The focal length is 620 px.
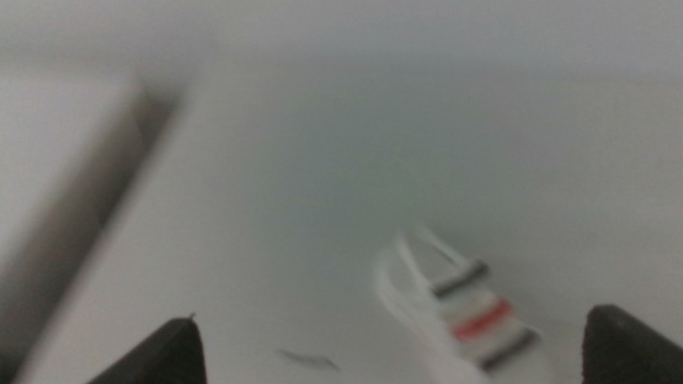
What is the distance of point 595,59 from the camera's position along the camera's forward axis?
23.17 inches

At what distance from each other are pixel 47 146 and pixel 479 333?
14.10 inches

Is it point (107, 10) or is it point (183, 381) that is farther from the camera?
point (107, 10)

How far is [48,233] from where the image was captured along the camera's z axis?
456 millimetres

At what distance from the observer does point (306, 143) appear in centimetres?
50.0

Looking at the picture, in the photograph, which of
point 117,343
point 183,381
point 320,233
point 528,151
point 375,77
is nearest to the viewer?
point 183,381

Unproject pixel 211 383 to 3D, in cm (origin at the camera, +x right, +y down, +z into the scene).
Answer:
(-7.1, 10.5, 34.5)

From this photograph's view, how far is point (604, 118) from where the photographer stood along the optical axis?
20.94 inches

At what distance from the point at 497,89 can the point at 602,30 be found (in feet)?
0.388

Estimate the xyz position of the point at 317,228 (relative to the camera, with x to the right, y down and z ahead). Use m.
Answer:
(-0.017, 0.025, 0.431)

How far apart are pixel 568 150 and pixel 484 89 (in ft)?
0.334

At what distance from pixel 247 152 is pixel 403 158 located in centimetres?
12.2

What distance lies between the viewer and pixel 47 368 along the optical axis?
35.7 centimetres

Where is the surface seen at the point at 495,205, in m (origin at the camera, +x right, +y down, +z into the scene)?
(0.113, 0.010, 0.450)

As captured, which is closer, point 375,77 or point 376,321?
point 376,321

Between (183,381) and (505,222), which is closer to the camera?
(183,381)

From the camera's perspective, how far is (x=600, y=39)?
57.8 cm

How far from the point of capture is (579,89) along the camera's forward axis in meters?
0.564

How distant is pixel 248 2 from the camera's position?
0.595 m

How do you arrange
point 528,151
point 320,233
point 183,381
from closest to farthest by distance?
point 183,381, point 320,233, point 528,151

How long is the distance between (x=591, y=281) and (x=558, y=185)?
0.306ft

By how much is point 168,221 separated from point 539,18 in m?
0.378

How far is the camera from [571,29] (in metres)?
0.575
